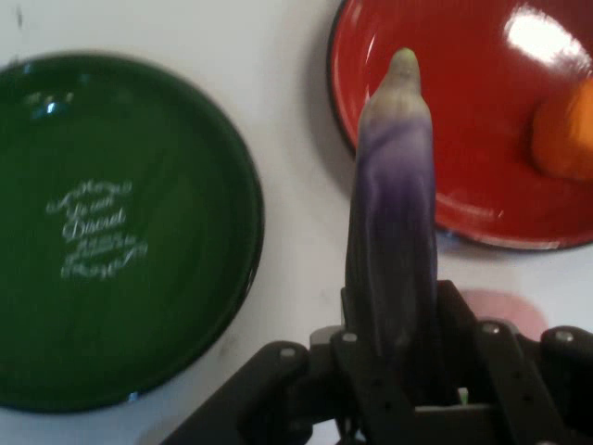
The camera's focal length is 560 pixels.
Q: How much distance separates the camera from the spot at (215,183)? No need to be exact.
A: ~36 cm
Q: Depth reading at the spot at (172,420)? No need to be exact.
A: ~34 cm
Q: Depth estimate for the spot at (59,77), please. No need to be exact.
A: ~36 cm
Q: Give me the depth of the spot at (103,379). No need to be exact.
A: ~32 cm
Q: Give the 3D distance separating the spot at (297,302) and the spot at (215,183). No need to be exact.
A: ~9 cm
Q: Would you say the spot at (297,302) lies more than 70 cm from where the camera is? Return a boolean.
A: false
